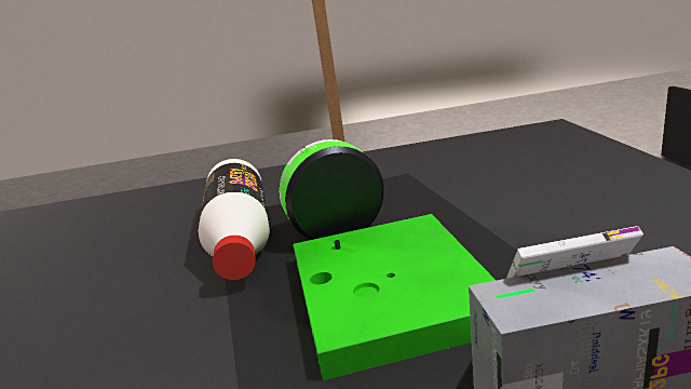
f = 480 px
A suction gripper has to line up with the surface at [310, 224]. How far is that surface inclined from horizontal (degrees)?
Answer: 90
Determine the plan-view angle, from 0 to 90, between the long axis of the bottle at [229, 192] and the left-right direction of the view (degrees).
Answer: 78
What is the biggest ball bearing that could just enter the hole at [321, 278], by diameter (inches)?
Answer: 0.6
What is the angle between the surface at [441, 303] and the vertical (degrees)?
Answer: 90
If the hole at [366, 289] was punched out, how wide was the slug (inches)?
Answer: 0.7
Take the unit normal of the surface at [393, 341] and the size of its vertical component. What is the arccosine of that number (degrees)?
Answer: 90
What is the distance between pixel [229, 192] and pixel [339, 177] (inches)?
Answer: 3.7
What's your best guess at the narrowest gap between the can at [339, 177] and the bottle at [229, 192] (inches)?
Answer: 0.6
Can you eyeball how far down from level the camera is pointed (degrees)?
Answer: 22
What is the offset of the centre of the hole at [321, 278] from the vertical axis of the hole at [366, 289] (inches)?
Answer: 1.4
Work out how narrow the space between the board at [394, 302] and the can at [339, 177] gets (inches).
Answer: 0.5
